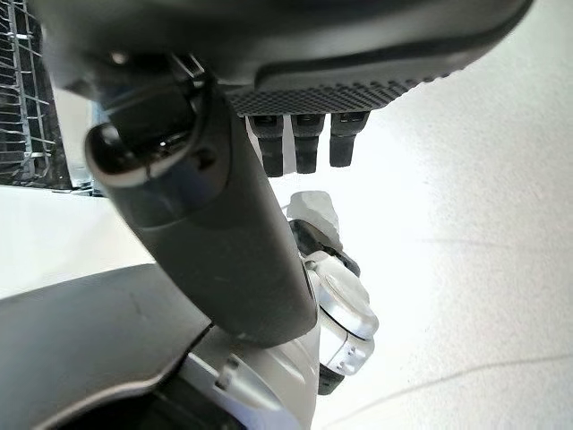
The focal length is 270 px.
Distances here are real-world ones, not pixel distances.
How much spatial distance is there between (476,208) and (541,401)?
41.6 centimetres

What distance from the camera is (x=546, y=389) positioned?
540mm

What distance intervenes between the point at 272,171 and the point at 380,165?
0.537 m

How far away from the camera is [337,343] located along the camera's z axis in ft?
0.773

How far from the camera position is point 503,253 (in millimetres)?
572

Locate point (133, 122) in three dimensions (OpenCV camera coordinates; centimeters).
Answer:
(-2.9, -2.0, 5.2)

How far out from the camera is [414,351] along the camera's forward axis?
0.596 m

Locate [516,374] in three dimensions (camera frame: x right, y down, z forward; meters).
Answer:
(0.476, 0.310, 0.554)

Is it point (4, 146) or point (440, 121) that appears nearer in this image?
point (4, 146)

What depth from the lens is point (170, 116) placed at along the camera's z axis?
0.052m

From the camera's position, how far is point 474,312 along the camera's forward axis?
22.66 inches

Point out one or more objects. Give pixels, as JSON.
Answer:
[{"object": "pale floor", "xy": [484, 224]}]

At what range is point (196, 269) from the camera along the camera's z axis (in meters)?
0.065

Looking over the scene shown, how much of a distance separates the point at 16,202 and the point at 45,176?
0.084 metres

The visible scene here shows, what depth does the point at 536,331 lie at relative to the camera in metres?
0.551

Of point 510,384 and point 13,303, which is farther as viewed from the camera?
point 510,384

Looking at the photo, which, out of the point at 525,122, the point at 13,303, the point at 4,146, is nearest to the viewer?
the point at 13,303

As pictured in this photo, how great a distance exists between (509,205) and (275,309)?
69.2cm
